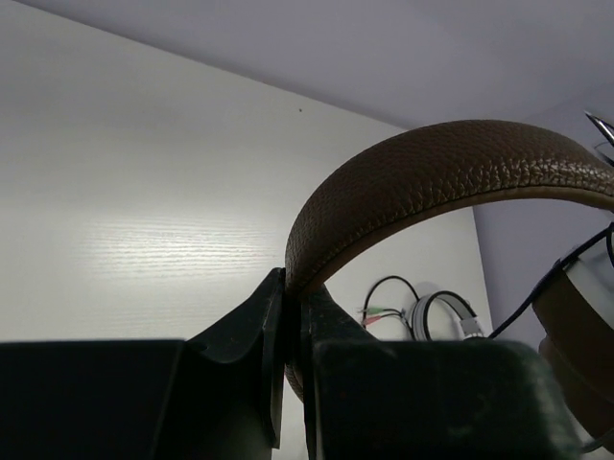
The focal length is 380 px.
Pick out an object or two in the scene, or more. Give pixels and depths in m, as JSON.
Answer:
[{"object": "brown leather headband", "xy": [432, 176], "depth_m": 0.091}]

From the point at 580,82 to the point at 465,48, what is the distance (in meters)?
0.274

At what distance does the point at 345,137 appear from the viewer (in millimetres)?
667

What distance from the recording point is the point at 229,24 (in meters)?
0.460

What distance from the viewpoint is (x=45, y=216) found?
14.94 inches

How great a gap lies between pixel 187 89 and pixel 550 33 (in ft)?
1.668

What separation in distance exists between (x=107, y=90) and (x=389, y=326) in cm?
53.2

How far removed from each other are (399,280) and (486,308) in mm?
282

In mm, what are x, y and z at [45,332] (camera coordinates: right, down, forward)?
(-256, 94, 360)

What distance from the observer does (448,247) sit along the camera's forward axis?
78.1cm

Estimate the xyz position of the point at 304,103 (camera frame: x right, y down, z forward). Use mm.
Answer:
(-9, -219, 624)

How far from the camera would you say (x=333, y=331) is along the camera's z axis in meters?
0.085

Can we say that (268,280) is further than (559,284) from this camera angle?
No

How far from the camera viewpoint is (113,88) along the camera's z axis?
0.445 m

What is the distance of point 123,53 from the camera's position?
1.514 feet

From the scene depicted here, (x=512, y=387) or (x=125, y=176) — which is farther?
(x=125, y=176)

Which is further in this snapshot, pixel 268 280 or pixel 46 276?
pixel 46 276

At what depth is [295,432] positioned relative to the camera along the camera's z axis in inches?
19.41
